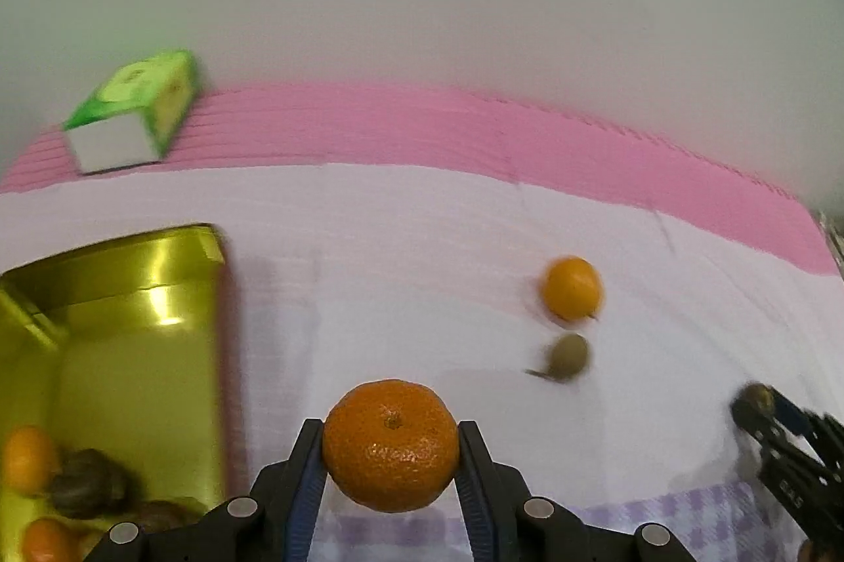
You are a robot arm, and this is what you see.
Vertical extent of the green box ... 64 millimeters
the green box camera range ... 251 millimeters
